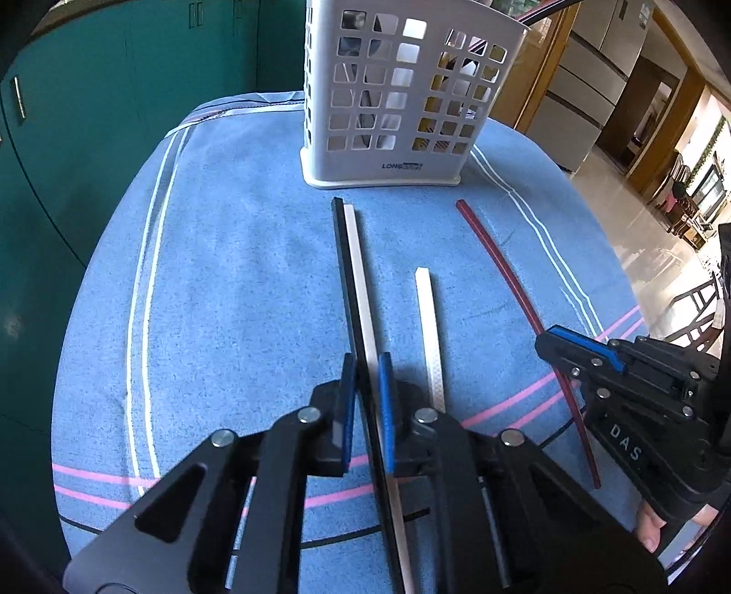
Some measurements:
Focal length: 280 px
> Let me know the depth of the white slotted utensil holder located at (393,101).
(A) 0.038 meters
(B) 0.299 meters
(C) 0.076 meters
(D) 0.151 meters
(D)
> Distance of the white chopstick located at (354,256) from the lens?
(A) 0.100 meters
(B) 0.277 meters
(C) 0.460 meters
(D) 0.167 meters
(D)
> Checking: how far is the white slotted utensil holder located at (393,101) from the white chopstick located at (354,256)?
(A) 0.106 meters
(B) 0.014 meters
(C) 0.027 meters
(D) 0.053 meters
(A)
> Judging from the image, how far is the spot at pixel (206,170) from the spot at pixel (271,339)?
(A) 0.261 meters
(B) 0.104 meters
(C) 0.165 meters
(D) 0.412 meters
(C)
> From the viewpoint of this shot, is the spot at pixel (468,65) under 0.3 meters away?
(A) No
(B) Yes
(B)
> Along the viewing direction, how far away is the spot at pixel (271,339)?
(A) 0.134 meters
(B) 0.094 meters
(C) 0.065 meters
(A)
